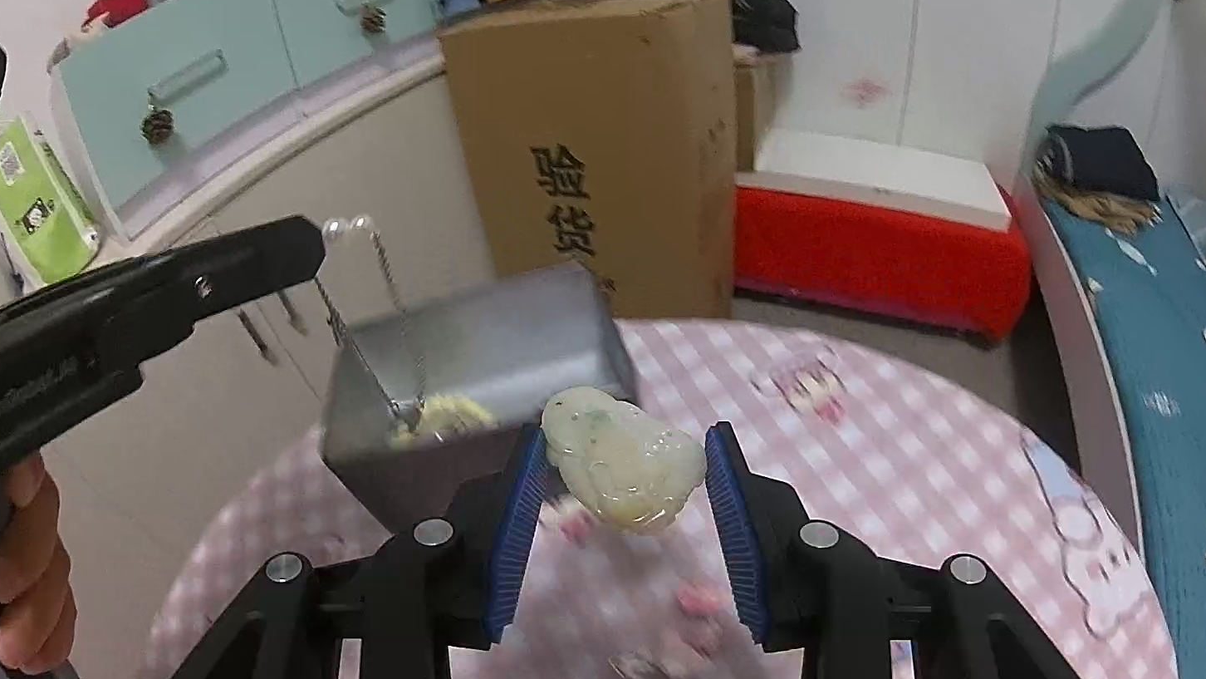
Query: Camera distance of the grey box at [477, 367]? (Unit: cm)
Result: 29.6 centimeters
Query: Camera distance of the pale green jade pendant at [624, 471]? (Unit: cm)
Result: 11.7 centimeters
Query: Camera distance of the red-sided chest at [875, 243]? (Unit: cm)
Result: 108.7 centimeters
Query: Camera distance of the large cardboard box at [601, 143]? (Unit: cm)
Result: 79.5 centimeters
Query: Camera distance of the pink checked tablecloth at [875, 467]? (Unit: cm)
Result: 23.1 centimeters
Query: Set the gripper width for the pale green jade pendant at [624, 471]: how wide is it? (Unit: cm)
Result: 2.8 centimeters
